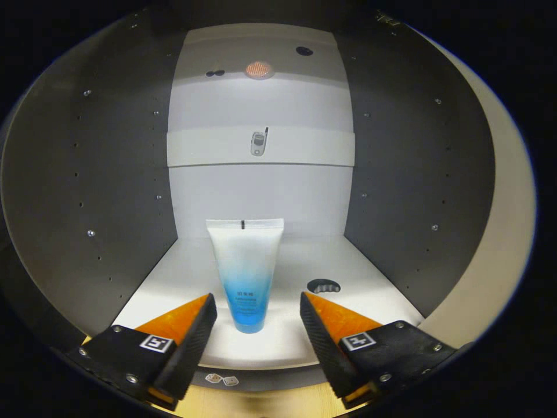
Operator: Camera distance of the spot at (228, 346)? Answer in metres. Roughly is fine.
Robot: around 0.12m
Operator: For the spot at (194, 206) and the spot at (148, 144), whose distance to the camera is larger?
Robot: the spot at (194, 206)
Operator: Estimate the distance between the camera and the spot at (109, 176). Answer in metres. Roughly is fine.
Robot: around 0.14m
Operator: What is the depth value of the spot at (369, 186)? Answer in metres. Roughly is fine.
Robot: around 0.28m
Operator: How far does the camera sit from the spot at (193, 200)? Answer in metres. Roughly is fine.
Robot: around 0.31m
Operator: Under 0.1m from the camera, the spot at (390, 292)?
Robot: nope
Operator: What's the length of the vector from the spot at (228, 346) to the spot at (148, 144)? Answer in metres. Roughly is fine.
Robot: around 0.31m
